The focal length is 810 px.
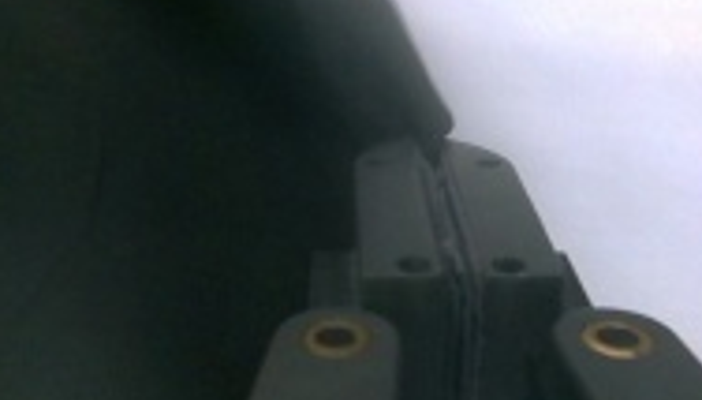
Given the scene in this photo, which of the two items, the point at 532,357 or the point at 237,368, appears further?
the point at 237,368

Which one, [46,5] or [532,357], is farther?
[46,5]

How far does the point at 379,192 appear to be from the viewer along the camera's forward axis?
0.100 m

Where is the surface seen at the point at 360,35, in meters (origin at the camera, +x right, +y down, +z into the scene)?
(0.002, -0.033, 0.160)

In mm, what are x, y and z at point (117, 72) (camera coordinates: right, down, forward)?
(-50, -27, 172)

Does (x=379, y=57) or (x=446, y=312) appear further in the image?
(x=379, y=57)

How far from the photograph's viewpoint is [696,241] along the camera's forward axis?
0.154 m

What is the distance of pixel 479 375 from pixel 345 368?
0.021 meters

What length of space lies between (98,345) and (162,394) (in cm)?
1.6

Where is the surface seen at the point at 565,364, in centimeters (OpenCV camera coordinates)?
(1.8, 1.4, 7.0)

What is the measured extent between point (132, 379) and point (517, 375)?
80 millimetres

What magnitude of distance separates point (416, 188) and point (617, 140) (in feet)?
0.270

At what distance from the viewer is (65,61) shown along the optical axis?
6.81 inches

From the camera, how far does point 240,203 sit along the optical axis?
0.158 metres

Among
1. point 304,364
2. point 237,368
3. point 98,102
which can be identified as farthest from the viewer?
point 98,102

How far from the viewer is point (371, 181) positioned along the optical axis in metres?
0.105

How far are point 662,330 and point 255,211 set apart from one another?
0.096 metres

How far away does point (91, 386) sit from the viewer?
14.0 cm

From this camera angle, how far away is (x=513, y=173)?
10.6 centimetres

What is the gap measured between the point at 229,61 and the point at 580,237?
0.260ft

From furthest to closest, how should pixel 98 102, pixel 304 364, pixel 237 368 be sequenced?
pixel 98 102
pixel 237 368
pixel 304 364

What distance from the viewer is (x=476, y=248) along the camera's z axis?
0.086 m

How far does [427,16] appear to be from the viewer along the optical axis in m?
0.188
